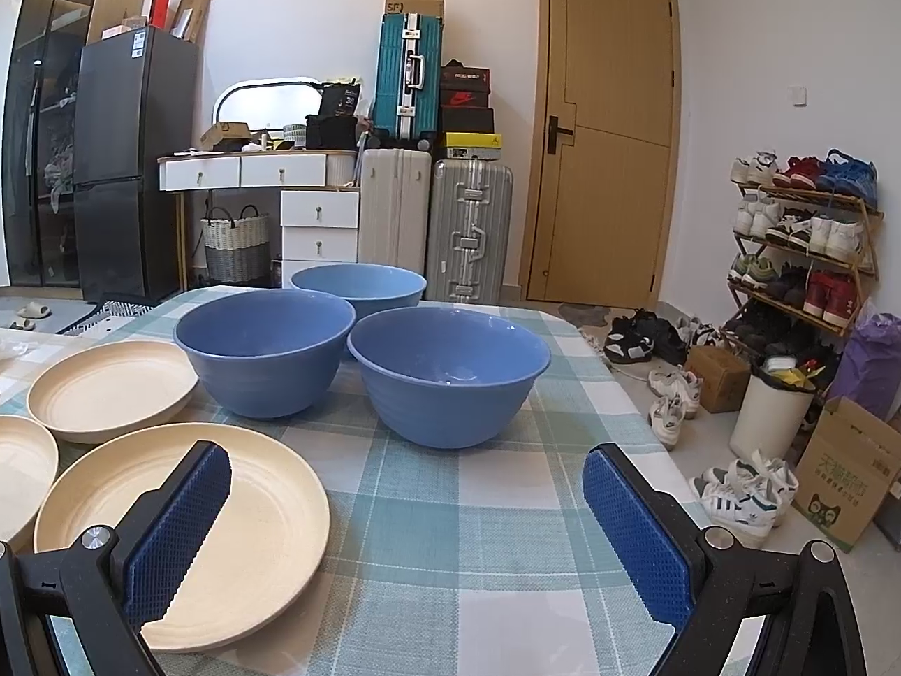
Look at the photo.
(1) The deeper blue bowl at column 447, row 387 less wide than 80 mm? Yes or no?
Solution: no
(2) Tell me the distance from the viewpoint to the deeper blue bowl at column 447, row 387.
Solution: The depth is 294 mm.
